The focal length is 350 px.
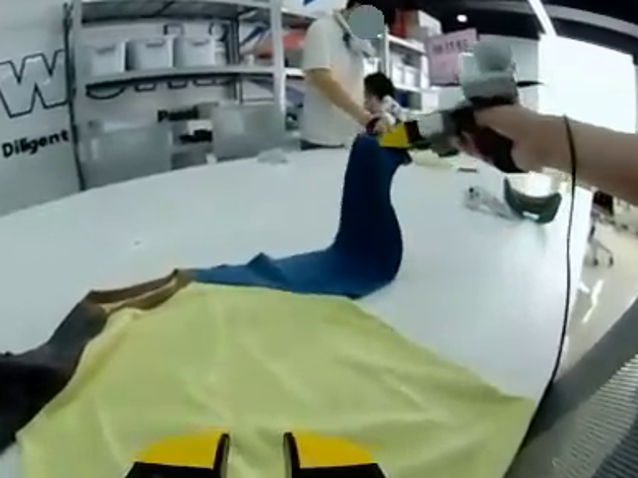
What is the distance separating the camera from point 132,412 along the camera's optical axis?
218mm

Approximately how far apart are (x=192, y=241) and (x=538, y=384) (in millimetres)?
524

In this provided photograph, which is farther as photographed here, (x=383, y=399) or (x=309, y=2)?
(x=309, y=2)

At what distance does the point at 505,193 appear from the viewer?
0.799 metres

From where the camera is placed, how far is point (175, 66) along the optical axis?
2.045m

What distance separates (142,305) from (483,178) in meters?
1.235

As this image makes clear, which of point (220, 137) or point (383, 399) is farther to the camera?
point (220, 137)

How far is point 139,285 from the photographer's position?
0.386 meters

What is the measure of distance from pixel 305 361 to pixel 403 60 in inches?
191.76

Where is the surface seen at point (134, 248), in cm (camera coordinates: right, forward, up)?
(-29.9, 51.4, -1.0)

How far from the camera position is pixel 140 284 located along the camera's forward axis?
390mm

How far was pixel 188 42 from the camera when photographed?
78.92 inches

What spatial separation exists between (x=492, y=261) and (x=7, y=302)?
0.745 meters

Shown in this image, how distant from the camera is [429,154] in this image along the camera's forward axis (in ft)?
5.210

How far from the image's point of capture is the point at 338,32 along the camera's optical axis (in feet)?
4.657

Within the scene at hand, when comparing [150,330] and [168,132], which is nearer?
[150,330]

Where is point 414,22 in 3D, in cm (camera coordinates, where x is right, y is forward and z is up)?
(157.1, 436.4, 320.6)

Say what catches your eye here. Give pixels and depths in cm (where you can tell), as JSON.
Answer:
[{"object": "person", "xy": [338, 73], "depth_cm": 145.4}, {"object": "yellow garment", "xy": [272, 370], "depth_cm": 28.5}, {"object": "mesh chair", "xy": [635, 460]}, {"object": "white table", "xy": [107, 238], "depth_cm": 55.6}, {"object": "dark brown sleeve", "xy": [17, 386], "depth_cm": 18.5}]
